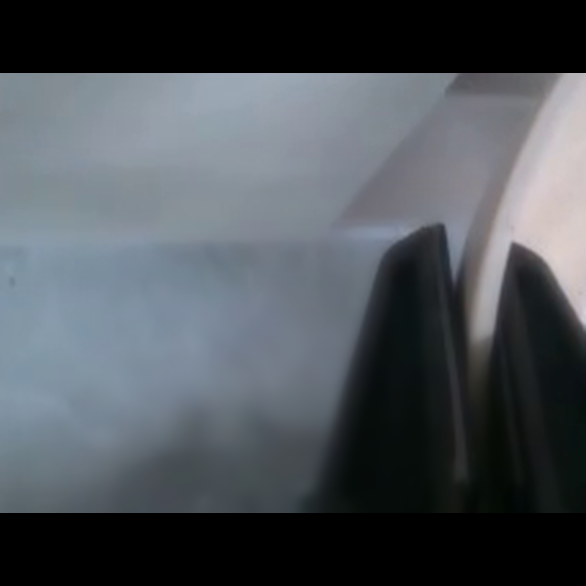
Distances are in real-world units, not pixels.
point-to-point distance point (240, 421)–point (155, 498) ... 0.113 m
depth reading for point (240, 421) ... 0.890 m
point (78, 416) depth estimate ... 0.863 m
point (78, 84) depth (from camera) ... 0.448 m
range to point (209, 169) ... 0.601 m
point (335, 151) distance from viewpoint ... 0.587 m
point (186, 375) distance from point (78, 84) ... 0.481 m
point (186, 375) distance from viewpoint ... 0.888 m
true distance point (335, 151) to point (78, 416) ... 0.428 m
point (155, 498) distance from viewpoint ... 0.862 m
